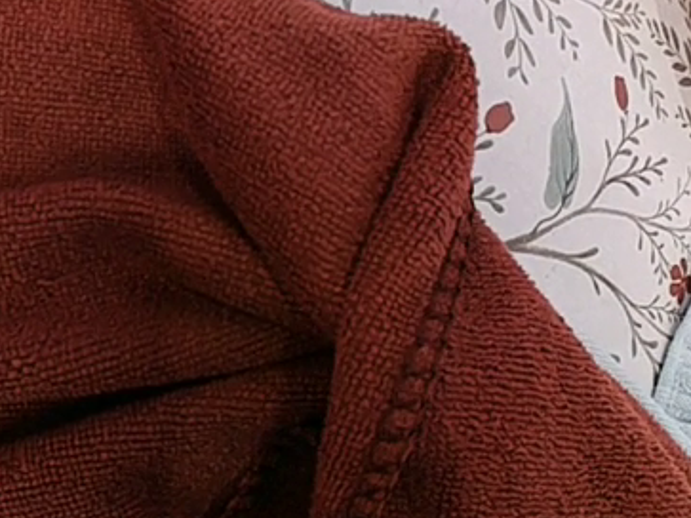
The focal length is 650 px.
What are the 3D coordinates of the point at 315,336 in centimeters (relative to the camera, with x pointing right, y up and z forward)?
(-0.5, -1.3, 10.8)

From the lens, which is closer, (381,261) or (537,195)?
(381,261)

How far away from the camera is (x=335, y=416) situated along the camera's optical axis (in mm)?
88

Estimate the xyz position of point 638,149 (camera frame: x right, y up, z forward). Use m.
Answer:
(0.085, 0.032, 0.174)

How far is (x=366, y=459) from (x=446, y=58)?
0.200 ft

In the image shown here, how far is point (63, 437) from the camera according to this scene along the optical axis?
91 millimetres

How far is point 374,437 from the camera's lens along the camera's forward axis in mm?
87

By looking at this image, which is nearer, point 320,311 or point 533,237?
point 320,311

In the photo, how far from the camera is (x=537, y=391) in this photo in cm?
9.4

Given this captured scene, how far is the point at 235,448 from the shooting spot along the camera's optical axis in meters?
0.11

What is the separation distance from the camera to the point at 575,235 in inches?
6.38

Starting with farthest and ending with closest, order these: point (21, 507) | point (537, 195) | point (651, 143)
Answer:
point (651, 143) → point (537, 195) → point (21, 507)

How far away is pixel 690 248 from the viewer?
0.630 feet

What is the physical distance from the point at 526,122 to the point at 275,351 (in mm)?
85

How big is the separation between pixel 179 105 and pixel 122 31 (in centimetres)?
1.6

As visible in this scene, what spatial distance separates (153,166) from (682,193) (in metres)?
0.16

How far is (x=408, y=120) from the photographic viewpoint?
0.315ft

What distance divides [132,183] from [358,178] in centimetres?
3.5

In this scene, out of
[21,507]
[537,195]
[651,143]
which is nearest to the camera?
[21,507]

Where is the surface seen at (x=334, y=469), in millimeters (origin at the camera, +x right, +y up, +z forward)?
(-1, -29, 87)

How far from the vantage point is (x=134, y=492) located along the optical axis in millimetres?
97

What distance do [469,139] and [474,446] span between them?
0.04 metres

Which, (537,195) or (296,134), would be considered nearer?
(296,134)
